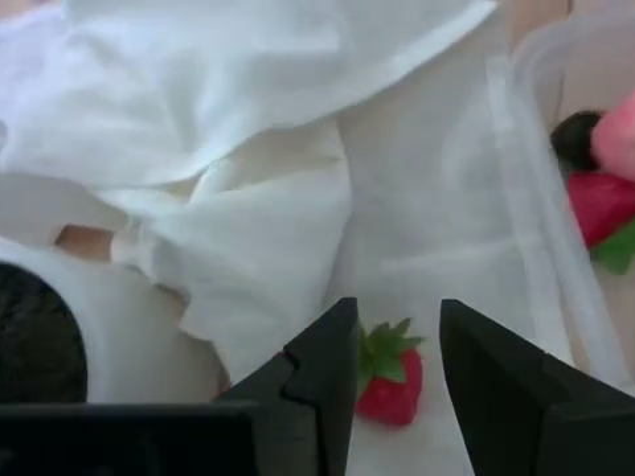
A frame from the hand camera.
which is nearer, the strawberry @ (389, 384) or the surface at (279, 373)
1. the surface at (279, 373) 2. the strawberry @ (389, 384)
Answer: 1
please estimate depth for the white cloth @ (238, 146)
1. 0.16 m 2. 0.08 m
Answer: 1
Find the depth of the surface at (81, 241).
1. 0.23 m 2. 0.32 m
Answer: 1
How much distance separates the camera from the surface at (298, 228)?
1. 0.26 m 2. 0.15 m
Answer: 2
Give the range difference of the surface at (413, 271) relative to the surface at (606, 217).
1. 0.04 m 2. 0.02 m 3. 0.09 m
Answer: 1
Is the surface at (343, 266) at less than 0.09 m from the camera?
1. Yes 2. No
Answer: 2
